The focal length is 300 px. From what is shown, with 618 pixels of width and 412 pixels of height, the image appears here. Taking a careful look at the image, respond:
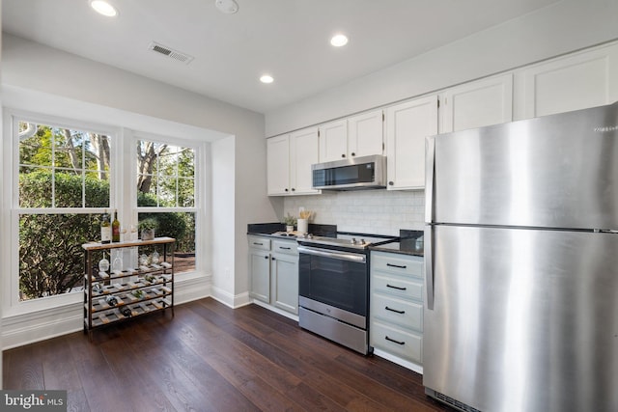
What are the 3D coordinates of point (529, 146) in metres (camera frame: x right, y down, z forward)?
(1.21, -0.33, 1.63)

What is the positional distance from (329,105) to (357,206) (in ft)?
3.85

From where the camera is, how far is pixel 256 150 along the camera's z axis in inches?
157

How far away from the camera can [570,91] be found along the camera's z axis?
76.4 inches

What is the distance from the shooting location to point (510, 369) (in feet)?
5.56

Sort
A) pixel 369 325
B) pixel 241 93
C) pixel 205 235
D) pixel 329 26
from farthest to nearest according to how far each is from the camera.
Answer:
pixel 205 235 > pixel 241 93 > pixel 369 325 > pixel 329 26

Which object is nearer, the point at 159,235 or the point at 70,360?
the point at 70,360

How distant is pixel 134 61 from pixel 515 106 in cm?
314

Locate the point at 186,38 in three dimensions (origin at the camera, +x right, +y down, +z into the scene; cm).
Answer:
(-96, -131, 232)

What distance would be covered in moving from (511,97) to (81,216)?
13.5 feet

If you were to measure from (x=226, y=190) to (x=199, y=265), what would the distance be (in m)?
1.16

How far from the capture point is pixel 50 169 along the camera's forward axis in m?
2.97

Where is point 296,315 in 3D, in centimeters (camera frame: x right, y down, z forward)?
(-13, 122, 331)

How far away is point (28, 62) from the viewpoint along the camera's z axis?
2324 millimetres

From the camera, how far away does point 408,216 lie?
3037 mm

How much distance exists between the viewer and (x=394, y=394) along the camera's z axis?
2107 mm

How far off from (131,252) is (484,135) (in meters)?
3.69

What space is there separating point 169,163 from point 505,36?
372 centimetres

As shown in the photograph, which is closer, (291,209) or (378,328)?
(378,328)

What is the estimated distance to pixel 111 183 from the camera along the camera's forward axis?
3355mm

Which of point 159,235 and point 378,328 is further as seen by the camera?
point 159,235

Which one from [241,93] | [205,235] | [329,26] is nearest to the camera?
[329,26]

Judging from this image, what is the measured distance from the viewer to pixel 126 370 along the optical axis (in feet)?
7.68
